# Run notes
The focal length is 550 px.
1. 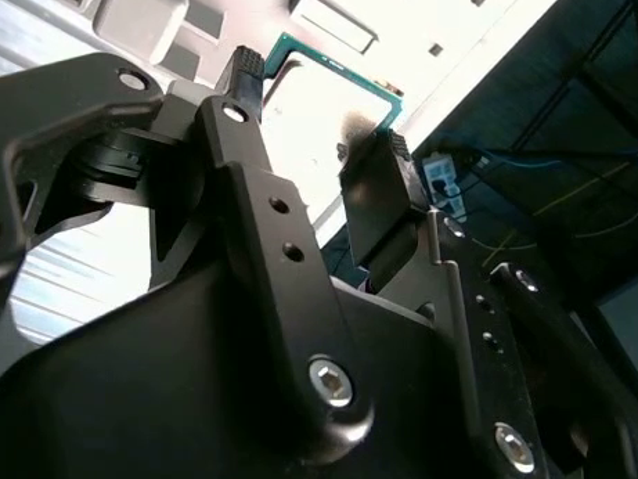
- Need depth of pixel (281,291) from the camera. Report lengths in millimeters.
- About 77 mm
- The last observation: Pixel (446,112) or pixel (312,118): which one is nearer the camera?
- Pixel (312,118)
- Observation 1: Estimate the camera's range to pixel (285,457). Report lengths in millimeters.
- About 66 mm
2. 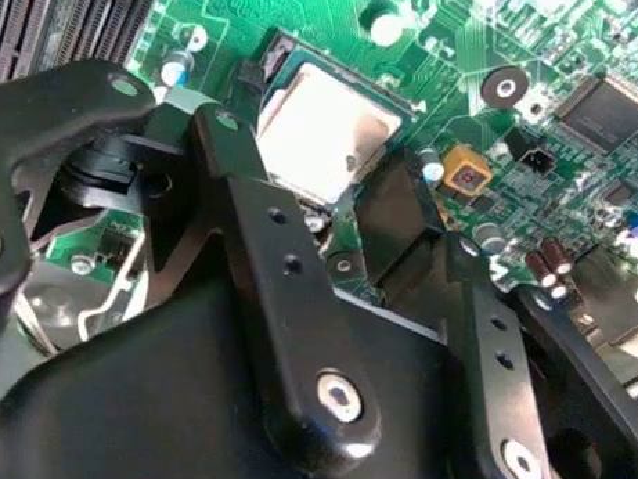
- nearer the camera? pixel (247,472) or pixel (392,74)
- Pixel (247,472)
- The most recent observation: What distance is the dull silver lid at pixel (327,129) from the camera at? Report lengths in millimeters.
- About 149 mm
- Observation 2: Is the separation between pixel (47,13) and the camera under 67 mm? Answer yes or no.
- No
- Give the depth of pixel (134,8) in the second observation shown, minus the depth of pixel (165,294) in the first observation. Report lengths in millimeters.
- 44 mm
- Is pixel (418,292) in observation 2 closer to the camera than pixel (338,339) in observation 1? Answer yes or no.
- No
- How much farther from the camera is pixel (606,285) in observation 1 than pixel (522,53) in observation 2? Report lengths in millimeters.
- 1189 mm
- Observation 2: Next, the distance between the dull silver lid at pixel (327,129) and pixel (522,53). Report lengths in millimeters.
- About 52 mm
